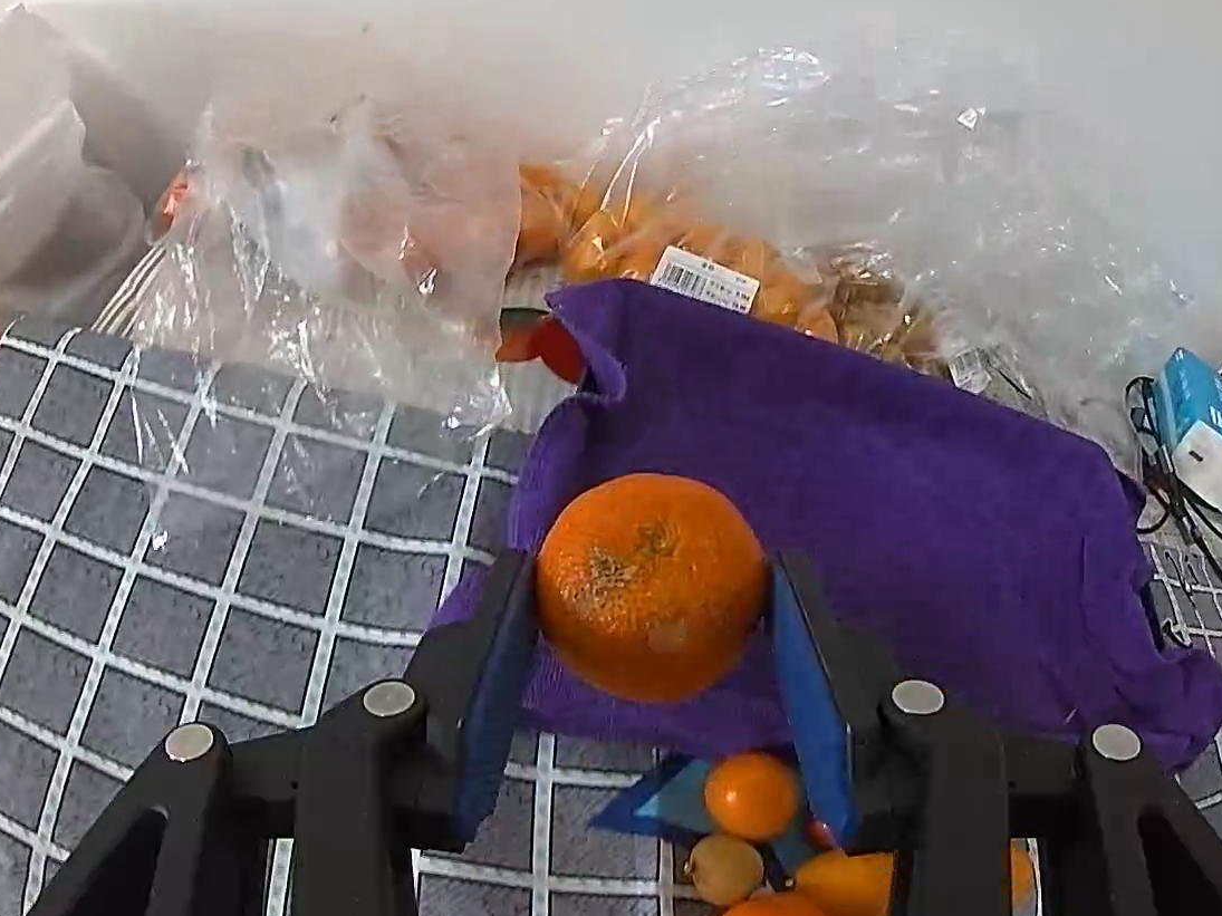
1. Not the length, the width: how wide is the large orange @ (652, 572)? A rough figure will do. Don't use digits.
Thirty-six millimetres
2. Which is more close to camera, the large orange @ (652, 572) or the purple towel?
The large orange
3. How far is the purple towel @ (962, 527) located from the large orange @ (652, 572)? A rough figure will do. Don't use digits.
Two hundred eighty-nine millimetres
